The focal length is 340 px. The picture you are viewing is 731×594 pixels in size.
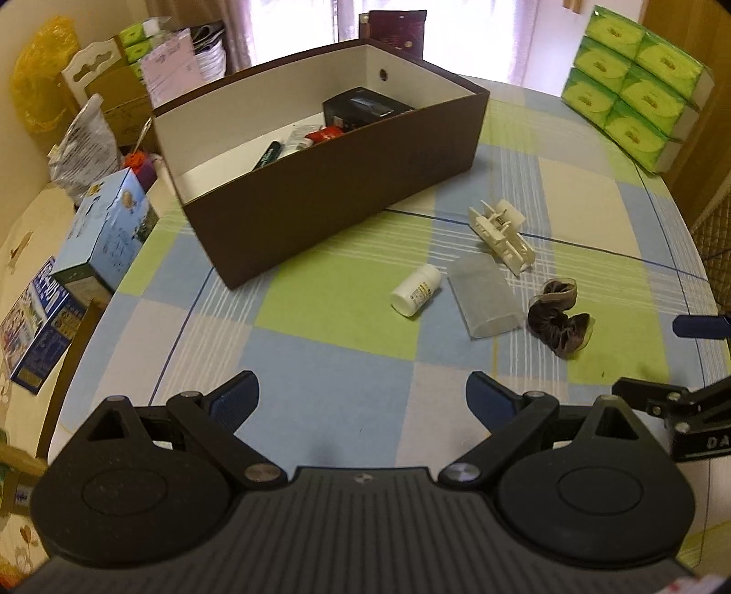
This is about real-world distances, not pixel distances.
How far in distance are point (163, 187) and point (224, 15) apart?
98.0 cm

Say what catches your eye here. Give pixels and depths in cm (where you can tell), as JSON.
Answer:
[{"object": "dark scrunchie", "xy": [559, 320], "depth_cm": 26.3}, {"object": "clear case", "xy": [484, 297]}, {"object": "box", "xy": [319, 201], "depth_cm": 30.4}]

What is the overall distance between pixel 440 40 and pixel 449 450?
60.08 inches

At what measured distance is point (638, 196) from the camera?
1.309 ft

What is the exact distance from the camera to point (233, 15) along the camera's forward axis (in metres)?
1.067

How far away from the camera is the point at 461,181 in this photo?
402 mm

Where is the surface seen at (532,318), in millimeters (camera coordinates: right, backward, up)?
(150, -277, -24)

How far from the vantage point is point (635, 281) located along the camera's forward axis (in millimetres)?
317

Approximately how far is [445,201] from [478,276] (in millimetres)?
129

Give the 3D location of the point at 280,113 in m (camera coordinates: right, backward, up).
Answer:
(-0.125, -0.452, 0.269)

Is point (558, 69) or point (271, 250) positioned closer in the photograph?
point (271, 250)

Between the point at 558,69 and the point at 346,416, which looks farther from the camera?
the point at 558,69

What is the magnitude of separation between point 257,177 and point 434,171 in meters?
0.216

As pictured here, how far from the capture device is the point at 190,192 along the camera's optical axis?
15.89 inches

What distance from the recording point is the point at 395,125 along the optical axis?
284 mm

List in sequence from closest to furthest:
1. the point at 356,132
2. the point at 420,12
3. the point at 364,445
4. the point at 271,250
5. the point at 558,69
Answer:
the point at 364,445
the point at 356,132
the point at 271,250
the point at 420,12
the point at 558,69

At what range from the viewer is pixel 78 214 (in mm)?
517

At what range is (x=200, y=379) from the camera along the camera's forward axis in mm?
268
